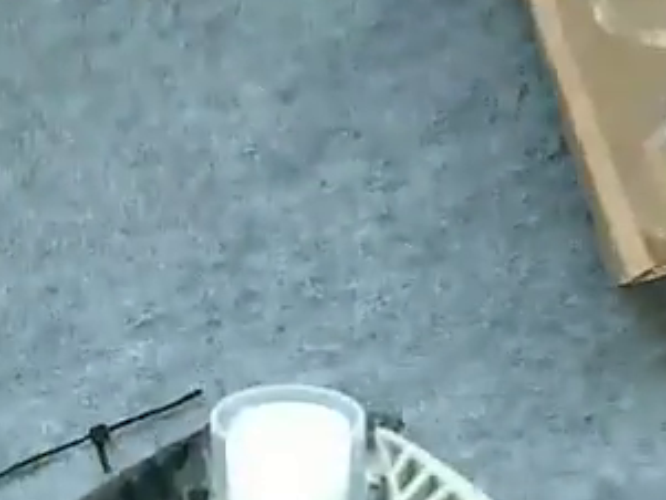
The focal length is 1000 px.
The range from the camera to the spot at [450, 328] is 11 inches.
Along the camera's viewing axis, the spot at [275, 370] is 11 inches out.
Looking through the camera, the spot at [308, 277] is about 11 inches away.
